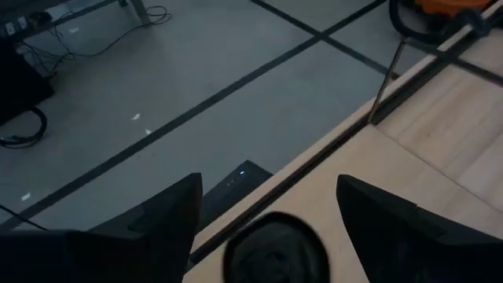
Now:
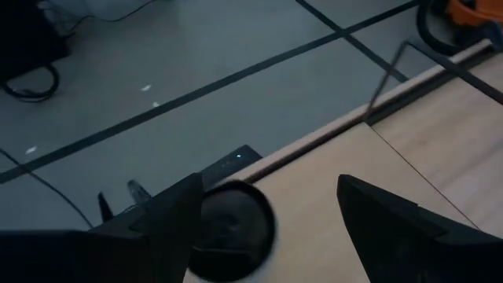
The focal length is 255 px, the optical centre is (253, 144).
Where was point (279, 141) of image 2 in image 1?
[277, 150]
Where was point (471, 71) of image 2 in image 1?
[461, 57]
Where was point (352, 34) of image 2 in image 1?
[331, 36]
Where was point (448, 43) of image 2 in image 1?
[423, 32]
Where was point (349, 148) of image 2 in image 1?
[360, 152]
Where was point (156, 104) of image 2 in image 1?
[148, 131]
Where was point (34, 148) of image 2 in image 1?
[28, 195]
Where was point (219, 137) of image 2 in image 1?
[217, 156]
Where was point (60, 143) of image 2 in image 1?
[56, 185]
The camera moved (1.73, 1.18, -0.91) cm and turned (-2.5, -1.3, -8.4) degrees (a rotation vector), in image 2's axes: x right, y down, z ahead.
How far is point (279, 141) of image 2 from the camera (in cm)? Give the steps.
In image 1: (277, 150)
Lens distortion: small
Without the rotation = (277, 150) rotated by (2.5, 1.3, 8.4) degrees = (282, 143)
Shift in x = 282 - 279 = 3 px, too small to triangulate
Depth ≈ 139.9 cm
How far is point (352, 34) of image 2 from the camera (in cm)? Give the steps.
In image 1: (331, 36)
Lens distortion: small
Without the rotation = (331, 36) rotated by (2.5, 1.3, 8.4) degrees = (355, 35)
Shift in x = 355 - 352 = 3 px, too small to triangulate
Depth ≈ 193.1 cm
